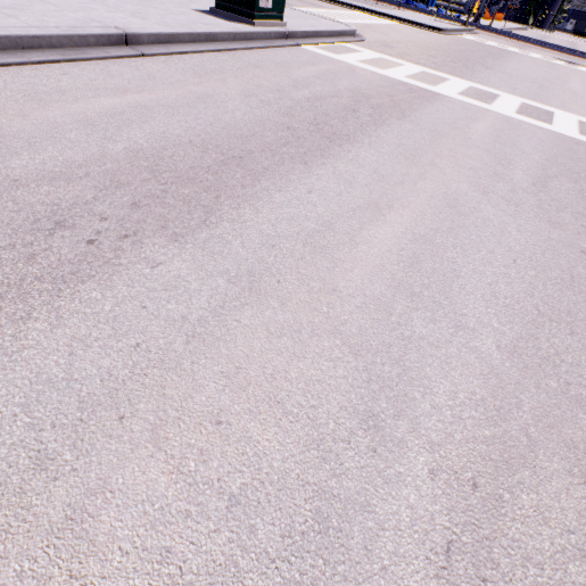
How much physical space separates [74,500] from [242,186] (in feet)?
8.92

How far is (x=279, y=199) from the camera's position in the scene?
11.2 feet

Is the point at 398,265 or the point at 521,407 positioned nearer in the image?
the point at 521,407

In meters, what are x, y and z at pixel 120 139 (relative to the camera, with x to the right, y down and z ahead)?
(-1.80, -1.61, 3.72)

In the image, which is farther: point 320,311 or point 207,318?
point 320,311

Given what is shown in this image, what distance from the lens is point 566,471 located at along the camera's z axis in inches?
76.1

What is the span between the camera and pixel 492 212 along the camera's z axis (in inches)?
158

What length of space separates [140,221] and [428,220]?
8.82ft

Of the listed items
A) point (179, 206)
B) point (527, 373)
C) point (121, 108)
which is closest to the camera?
point (527, 373)

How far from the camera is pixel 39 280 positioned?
2237mm

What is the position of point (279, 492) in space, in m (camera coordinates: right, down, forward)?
(-0.06, 0.85, 1.64)

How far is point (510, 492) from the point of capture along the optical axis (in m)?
1.81

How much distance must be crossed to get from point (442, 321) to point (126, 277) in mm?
2164

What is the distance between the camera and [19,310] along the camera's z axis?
6.78 ft

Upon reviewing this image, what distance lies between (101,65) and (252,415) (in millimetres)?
5984

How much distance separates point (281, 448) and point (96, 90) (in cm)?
503

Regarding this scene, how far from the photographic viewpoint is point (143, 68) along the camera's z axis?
558cm

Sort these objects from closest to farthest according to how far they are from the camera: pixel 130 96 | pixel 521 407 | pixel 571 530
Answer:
pixel 571 530 < pixel 521 407 < pixel 130 96

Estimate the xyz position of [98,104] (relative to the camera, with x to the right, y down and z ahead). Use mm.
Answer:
(-2341, -2281, 4279)

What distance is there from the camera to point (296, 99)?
5.82 meters

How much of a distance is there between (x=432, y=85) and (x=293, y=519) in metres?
10.0

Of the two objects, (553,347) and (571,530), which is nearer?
(571,530)

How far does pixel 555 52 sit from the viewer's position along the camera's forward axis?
2558 centimetres
